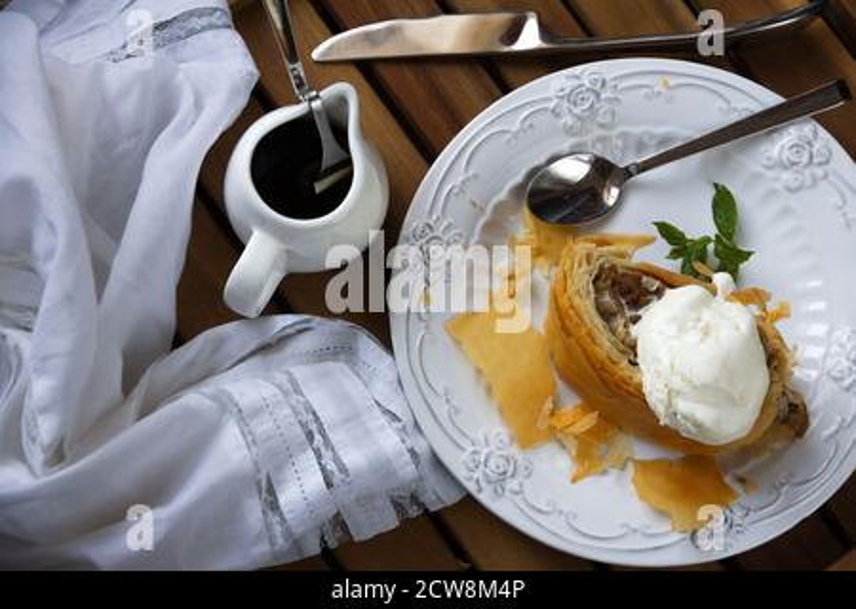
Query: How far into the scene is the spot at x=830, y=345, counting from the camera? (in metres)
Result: 0.705
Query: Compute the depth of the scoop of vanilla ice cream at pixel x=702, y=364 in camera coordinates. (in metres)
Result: 0.651
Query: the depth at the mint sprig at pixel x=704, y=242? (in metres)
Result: 0.702
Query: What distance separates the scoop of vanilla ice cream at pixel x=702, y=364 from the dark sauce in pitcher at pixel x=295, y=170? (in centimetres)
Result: 18.4
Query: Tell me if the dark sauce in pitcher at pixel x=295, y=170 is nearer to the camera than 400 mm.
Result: Nope
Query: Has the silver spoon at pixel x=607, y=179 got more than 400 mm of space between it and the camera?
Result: Yep
